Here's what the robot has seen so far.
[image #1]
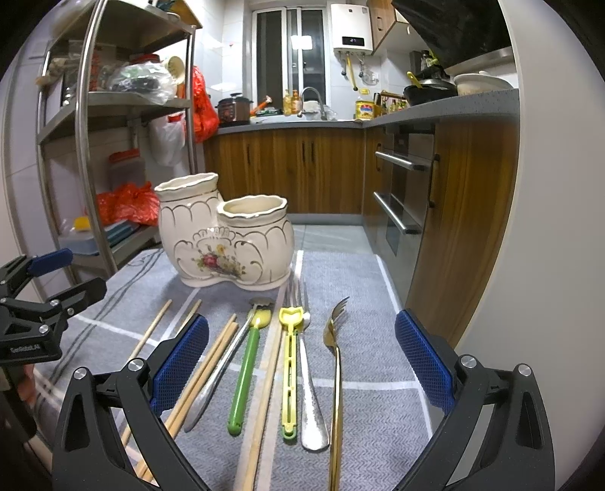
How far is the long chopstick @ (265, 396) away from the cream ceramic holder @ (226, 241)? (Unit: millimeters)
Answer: 162 mm
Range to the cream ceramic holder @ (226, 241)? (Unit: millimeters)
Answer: 244 mm
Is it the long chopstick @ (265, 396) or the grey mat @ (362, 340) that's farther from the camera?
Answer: the grey mat
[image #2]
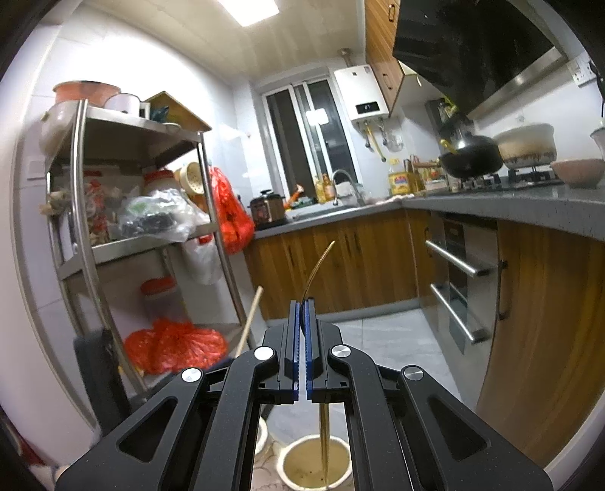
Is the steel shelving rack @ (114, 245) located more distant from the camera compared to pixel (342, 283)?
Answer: no
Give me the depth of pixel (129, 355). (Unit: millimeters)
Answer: 386 mm
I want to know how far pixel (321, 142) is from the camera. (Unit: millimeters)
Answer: 2093 mm
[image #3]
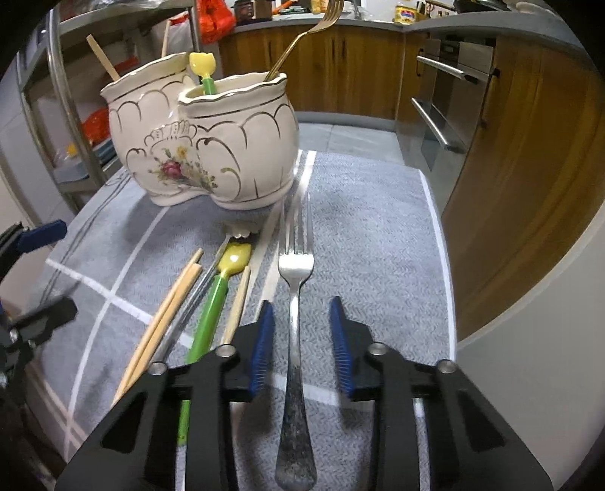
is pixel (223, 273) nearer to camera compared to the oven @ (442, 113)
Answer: yes
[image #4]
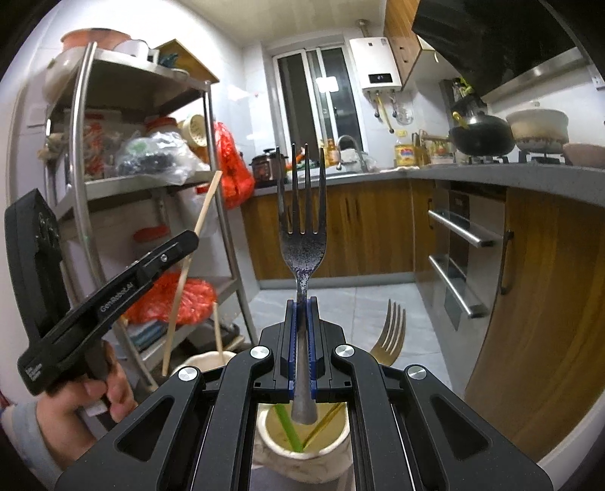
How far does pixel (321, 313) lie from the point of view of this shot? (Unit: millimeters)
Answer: 1409 mm
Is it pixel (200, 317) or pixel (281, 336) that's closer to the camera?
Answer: pixel (281, 336)
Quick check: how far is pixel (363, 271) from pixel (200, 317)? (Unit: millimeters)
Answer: 1223 mm
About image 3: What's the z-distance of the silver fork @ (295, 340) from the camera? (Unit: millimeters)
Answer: 118 mm
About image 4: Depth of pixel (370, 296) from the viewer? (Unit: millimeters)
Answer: 1499 mm
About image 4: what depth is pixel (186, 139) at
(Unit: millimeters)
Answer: 1054 mm
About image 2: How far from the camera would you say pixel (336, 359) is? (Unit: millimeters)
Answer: 78 mm
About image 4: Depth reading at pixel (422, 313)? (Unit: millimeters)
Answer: 1190 mm
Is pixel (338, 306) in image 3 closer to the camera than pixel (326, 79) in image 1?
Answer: yes
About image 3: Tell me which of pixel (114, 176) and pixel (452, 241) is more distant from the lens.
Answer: pixel (452, 241)
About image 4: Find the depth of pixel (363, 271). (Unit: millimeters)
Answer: 1607 mm
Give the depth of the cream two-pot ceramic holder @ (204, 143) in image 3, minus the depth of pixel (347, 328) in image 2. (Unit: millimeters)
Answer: -1438 mm
